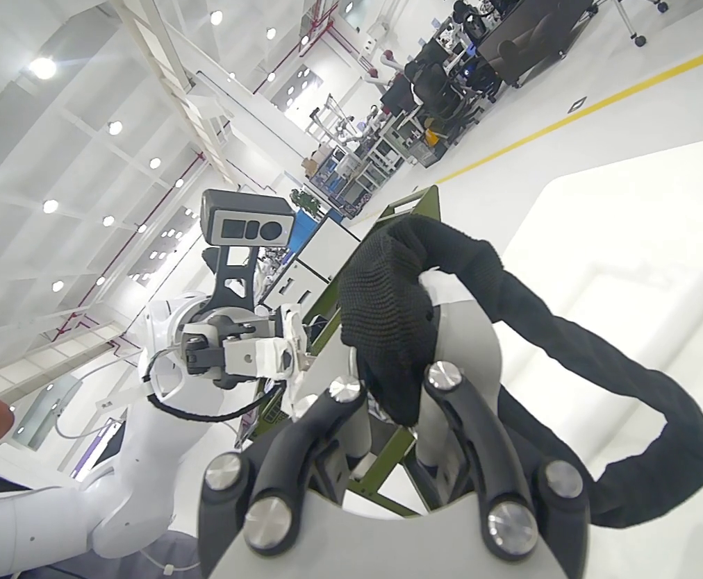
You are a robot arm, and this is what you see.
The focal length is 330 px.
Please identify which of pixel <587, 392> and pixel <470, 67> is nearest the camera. pixel <587, 392>
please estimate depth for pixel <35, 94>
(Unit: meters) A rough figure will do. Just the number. 3.2
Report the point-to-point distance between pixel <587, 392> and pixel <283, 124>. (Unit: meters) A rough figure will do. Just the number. 5.3
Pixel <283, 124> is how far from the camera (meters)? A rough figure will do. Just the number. 4.9
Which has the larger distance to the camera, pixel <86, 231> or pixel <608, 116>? pixel <86, 231>
